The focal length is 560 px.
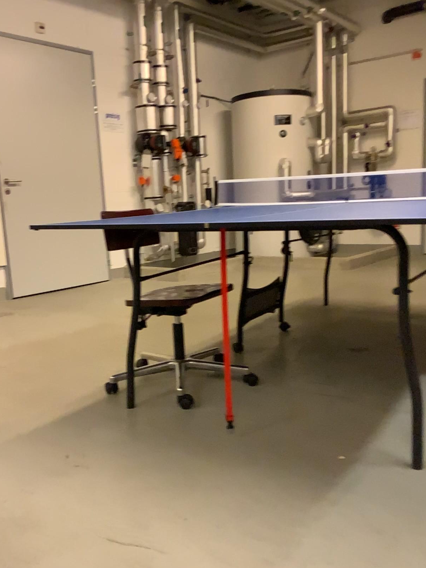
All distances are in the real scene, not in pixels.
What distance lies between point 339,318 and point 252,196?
1019 mm

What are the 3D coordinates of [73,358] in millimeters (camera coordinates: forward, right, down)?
(3006, -742, 396)

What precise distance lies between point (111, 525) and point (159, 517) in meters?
0.12

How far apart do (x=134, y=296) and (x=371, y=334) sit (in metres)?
1.49

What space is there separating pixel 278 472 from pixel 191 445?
34 centimetres

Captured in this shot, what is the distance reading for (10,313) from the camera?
4262 mm

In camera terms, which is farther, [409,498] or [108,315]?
[108,315]

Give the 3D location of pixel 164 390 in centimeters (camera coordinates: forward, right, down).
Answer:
(245, -21, 46)

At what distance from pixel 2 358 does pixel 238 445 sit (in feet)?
5.61

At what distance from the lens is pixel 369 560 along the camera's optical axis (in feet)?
4.16

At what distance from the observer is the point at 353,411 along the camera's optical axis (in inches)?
83.9

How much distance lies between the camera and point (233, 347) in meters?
2.98

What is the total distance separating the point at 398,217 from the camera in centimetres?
141

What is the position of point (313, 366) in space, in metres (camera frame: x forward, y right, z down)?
(2.72, 0.48, 0.40)

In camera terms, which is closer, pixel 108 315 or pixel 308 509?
pixel 308 509

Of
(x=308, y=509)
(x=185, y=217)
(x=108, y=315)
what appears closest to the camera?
(x=308, y=509)

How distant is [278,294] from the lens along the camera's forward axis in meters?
3.19

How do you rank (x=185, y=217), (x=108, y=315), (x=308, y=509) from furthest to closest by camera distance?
1. (x=108, y=315)
2. (x=185, y=217)
3. (x=308, y=509)

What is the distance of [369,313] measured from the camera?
12.3 feet

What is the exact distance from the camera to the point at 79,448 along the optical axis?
1920 millimetres

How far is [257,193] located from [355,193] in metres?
0.62

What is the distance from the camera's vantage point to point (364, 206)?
5.27 ft
